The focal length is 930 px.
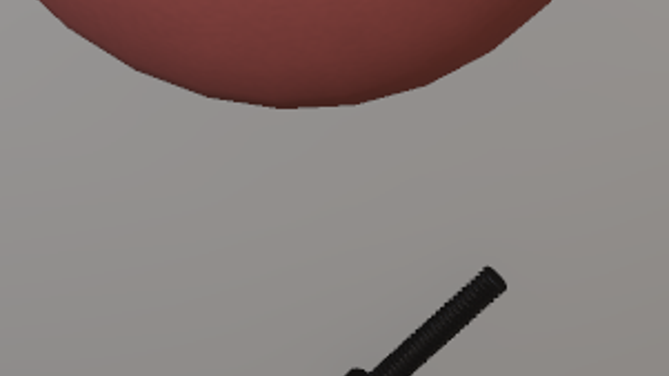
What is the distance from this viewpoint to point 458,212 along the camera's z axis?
14.3 cm

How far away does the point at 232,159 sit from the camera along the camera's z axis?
0.14m

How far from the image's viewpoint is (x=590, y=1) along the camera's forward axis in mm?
128

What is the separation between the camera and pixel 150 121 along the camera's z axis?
139 mm

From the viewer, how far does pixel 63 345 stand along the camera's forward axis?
157 mm

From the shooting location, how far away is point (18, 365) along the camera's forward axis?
0.521 ft

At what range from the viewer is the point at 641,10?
12.8 cm

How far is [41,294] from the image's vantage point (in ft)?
0.50

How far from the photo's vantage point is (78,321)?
0.507 feet
